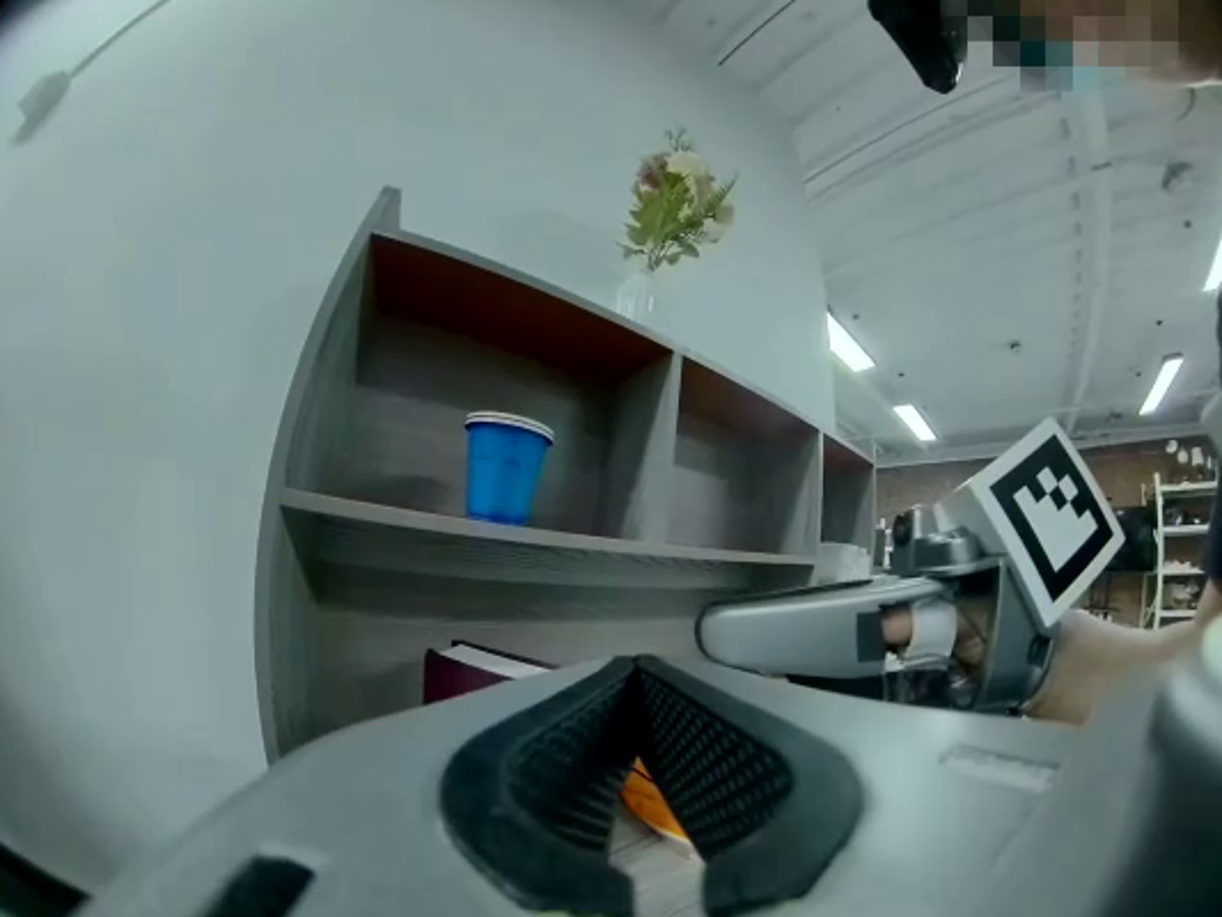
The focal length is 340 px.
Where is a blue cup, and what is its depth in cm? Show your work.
Pixel: (507, 445)
Opposite edges: (468, 468), (539, 468)
Span in the image = 539 − 468 = 71 px
Real span ≈ 5.6 cm
Depth = focal length × real span ÷ span in the image = 340 × 5.6 ÷ 71 = 26.8 cm
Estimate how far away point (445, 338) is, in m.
0.341
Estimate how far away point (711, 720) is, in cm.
7.1
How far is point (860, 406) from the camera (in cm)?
358.3
